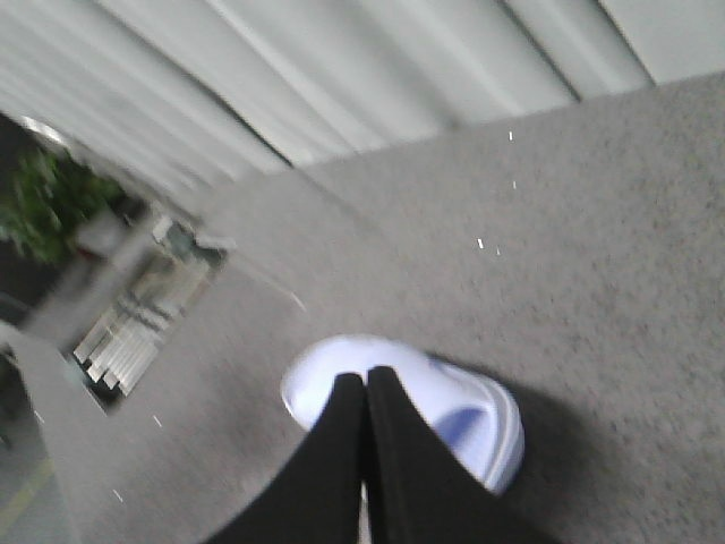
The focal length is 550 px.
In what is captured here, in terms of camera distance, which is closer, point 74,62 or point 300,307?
point 300,307

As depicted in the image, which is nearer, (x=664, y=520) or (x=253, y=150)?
(x=664, y=520)

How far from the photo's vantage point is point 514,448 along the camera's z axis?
11.22 inches

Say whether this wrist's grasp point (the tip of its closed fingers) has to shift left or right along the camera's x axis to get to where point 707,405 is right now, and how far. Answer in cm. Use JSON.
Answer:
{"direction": "right", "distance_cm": 18.1}

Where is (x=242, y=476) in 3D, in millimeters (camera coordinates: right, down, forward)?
(-120, 209, 538)

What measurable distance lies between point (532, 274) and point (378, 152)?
40.2cm

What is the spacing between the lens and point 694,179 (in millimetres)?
390

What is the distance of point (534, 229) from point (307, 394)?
235 millimetres

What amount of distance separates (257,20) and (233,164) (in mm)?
471

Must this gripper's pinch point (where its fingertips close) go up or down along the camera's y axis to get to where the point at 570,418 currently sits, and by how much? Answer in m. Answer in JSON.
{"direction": "down", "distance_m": 0.067}

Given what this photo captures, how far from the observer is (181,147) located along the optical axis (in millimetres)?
1213

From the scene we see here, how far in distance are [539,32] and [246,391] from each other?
47.9 cm

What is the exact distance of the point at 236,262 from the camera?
0.902m

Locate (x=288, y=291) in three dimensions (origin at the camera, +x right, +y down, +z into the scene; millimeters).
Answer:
(-101, 41, 713)

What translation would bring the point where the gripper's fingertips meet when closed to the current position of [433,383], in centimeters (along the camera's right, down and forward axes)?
(3.8, 4.1, 20.8)

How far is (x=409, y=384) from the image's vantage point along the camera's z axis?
33.4cm

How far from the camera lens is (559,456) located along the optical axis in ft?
1.106

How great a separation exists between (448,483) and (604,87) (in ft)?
1.734

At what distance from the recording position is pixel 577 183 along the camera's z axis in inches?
18.43

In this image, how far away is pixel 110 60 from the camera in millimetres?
974

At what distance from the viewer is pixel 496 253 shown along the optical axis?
483 millimetres

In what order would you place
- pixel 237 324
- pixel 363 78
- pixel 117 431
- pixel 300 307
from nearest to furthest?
pixel 300 307 < pixel 363 78 < pixel 237 324 < pixel 117 431

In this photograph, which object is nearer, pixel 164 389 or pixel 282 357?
pixel 282 357

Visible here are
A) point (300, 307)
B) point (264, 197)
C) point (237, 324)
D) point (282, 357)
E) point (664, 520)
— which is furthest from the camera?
point (264, 197)

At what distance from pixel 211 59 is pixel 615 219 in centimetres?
65.6

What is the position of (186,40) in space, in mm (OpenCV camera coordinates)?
(-264, -322, 818)

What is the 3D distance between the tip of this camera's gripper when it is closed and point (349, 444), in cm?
3.4
